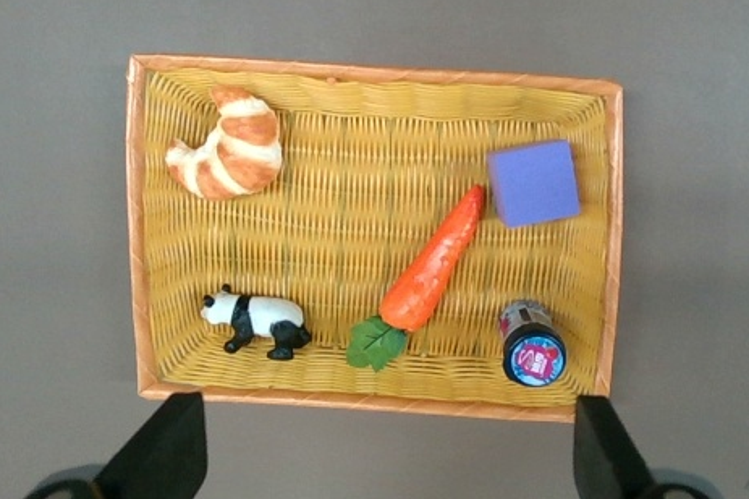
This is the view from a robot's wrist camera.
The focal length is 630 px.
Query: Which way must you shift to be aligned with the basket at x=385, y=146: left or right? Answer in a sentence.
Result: For alignment with the basket at x=385, y=146, the direction of travel is left.
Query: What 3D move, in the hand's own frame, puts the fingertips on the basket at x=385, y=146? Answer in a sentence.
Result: Move the gripper 2.9 cm to the left, 7.0 cm up and 40.2 cm forward.
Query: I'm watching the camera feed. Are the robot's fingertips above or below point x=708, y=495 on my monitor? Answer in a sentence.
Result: In the image, the robot's fingertips are above point x=708, y=495.
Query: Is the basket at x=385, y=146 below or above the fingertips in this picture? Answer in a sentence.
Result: The basket at x=385, y=146 appears above the fingertips in the picture.
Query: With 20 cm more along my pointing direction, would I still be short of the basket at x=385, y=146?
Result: yes
